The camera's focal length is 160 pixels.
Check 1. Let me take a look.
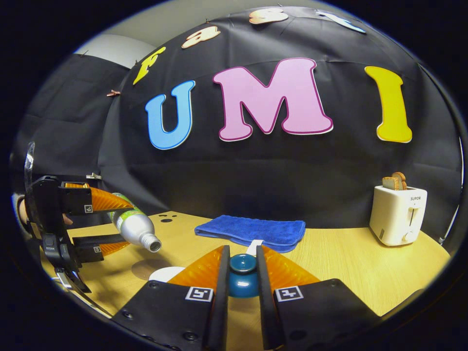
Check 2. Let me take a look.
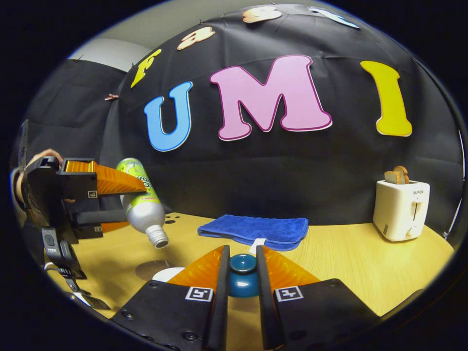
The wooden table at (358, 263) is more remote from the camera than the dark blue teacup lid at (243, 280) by 10.1cm.
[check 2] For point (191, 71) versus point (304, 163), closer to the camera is point (304, 163).
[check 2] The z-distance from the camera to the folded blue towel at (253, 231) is 44.7cm.
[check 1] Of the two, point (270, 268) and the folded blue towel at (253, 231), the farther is the folded blue towel at (253, 231).
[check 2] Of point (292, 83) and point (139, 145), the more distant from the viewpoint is point (139, 145).
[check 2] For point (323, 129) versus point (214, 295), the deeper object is point (323, 129).
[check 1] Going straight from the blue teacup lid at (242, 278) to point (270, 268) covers 2.4cm.
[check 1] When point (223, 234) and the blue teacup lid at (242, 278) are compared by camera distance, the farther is point (223, 234).
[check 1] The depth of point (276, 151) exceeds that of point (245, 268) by 35.5cm.
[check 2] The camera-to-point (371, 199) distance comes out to 34.3cm.
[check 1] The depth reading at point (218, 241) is 44.1cm.
